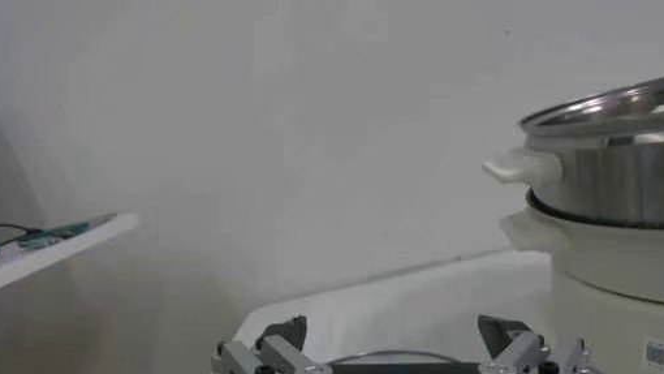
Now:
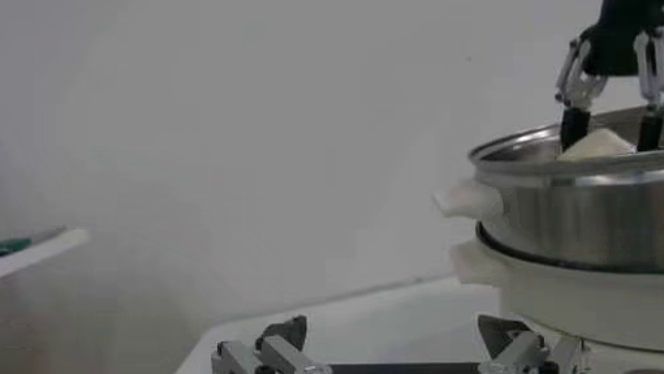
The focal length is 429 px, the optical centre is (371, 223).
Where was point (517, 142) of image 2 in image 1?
[567, 111]
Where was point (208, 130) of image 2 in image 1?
[247, 115]
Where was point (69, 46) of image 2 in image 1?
[113, 38]
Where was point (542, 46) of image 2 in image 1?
[582, 16]
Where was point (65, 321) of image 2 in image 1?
[116, 305]
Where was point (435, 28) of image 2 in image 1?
[471, 2]
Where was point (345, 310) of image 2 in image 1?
[386, 290]
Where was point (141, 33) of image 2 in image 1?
[180, 21]
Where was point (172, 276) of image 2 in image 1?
[215, 260]
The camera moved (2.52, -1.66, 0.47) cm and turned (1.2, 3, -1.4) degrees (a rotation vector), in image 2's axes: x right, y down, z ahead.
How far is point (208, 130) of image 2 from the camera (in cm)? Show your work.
Match in image 1: (247, 115)
Lens distortion: small
With the camera's turn undone = (247, 115) rotated by (-1.2, -3, 1.4) degrees = (226, 120)
Disparity in x = 226 - 208 = 18 px
Pixels from centre = 226 - 371 = -145 px
Depth = (focal length * move right - pixels from centre * move ahead) / disparity = (429 * 2.52 - (-145) * 0.47) / 18 = (1081.08 - (-68.15)) / 18 = 1149.23 / 18 = 63.8 cm
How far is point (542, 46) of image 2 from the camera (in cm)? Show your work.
Match in image 1: (582, 16)
Lens distortion: small
With the camera's turn undone = (582, 16) rotated by (-1.2, -3, 1.4) degrees = (558, 37)
Disparity in x = 558 - 542 = 16 px
Pixels from centre = 558 - 371 = 187 px
Depth = (focal length * move right - pixels from centre * move ahead) / disparity = (429 * 2.52 - 187 * 0.47) / 16 = (1081.08 - 87.89) / 16 = 993.19 / 16 = 62.1 cm
